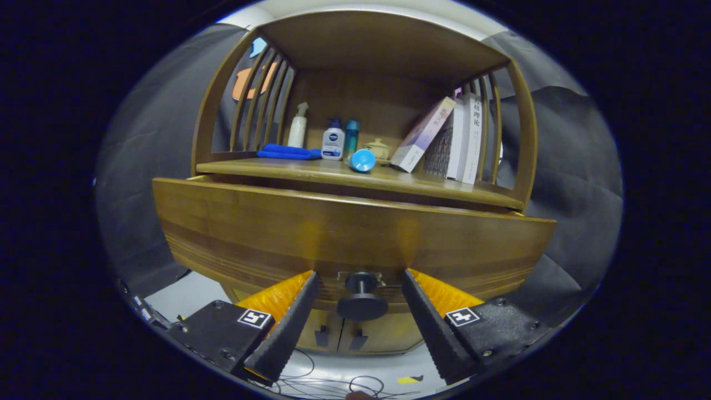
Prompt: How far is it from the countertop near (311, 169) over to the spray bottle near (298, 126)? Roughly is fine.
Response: 13 in

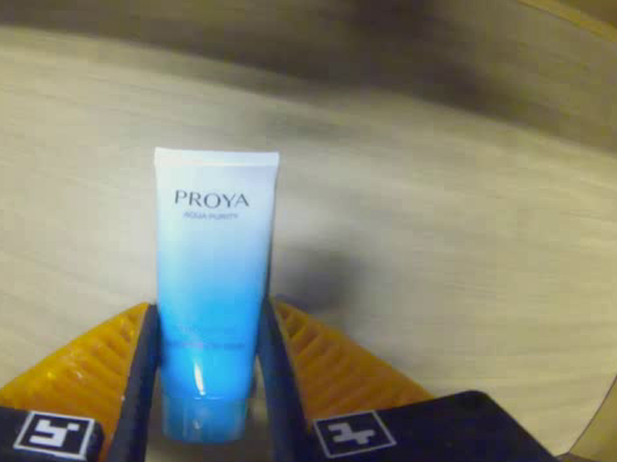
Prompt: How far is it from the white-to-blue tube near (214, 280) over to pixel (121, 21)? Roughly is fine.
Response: 6 in

